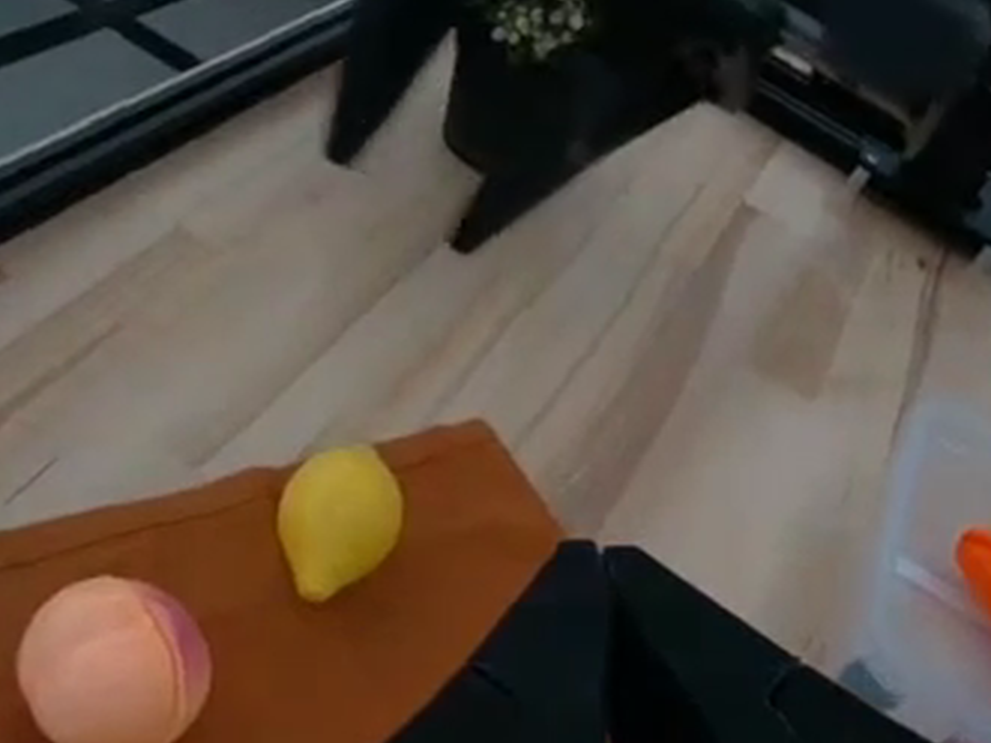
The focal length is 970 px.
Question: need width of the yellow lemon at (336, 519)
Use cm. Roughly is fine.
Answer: 5 centimetres

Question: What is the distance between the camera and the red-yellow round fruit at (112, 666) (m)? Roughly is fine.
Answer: 0.27 metres

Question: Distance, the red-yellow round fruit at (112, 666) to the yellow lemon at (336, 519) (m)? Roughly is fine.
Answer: 0.09 metres

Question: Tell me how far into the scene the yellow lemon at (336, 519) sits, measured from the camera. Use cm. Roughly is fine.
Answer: 33 centimetres

